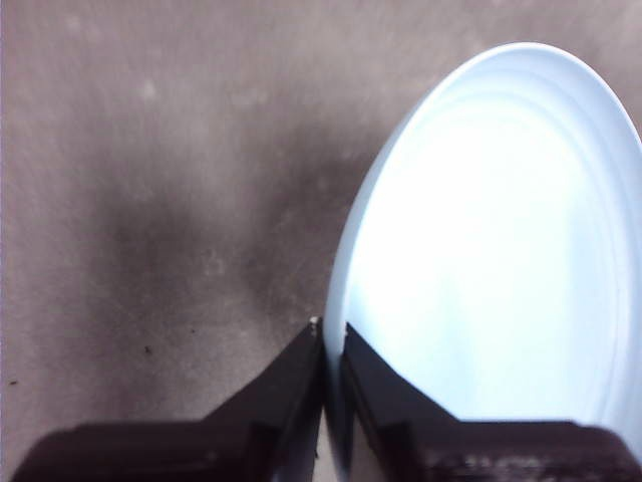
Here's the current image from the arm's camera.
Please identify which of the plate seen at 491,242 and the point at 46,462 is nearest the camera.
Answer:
point at 46,462
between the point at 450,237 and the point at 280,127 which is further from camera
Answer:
point at 280,127
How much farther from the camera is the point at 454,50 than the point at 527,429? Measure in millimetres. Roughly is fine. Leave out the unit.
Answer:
412
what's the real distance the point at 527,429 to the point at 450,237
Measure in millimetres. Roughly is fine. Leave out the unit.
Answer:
133
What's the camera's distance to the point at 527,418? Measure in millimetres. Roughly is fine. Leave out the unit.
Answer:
203
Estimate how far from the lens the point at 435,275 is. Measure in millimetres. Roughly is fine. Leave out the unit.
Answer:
180
